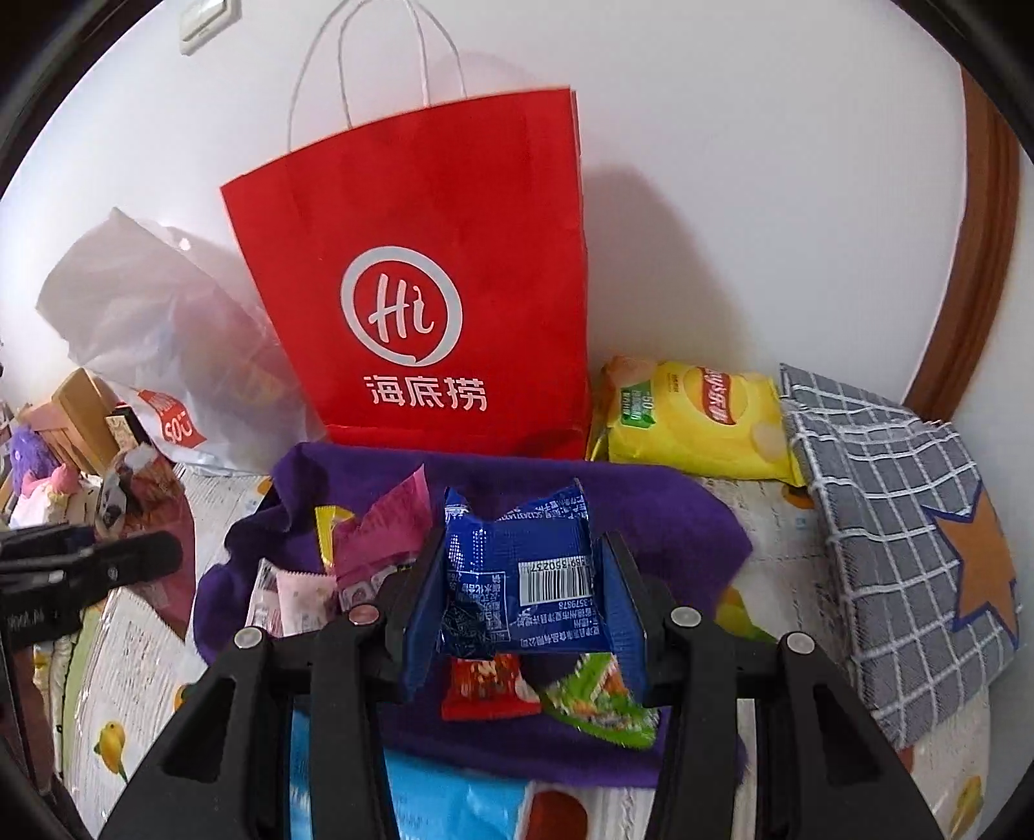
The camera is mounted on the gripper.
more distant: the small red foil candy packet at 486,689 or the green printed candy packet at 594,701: small red foil candy packet
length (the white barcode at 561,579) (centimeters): 1.9
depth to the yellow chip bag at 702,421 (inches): 11.6
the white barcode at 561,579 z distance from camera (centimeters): 10.3
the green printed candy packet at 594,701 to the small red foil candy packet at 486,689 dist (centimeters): 6.6
